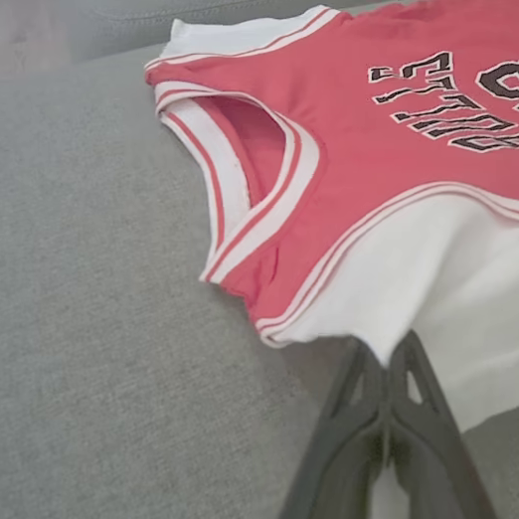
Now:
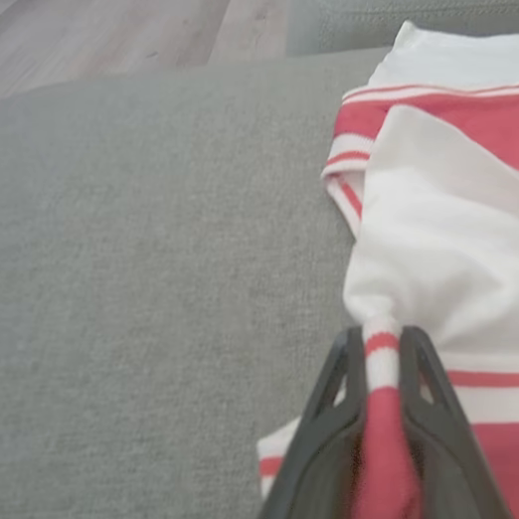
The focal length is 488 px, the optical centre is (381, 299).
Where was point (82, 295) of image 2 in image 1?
[12, 219]
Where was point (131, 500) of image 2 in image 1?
[102, 291]
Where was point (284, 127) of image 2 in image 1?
[114, 101]
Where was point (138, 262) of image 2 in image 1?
[44, 193]
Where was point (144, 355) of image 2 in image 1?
[76, 233]
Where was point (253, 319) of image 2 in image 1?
[139, 201]
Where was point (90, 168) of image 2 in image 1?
out of view
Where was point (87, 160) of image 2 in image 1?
out of view
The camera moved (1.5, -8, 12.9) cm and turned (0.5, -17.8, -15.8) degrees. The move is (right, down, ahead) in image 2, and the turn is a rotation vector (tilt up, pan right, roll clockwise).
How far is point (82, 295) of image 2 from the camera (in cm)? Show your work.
In image 1: (12, 219)
Lens distortion: too large to triangulate
Depth: about 17.4 cm
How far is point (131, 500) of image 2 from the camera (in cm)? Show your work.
In image 1: (102, 291)
Lens distortion: small
With the camera's turn undone = (102, 291) rotated by (-0.5, 17.8, 15.8) degrees = (286, 248)
Parallax in y = 248 - 500 = -252 px
Pixels from centre = 248 - 299 = -51 px
Depth = (focal length * move down - pixels from centre * move ahead) / parallax = (488 * (-8) - (-51) * 12.9) / (-252) = (-3904 - (-657.9)) / (-252) = -3246.1 / (-252) = 12.9 cm
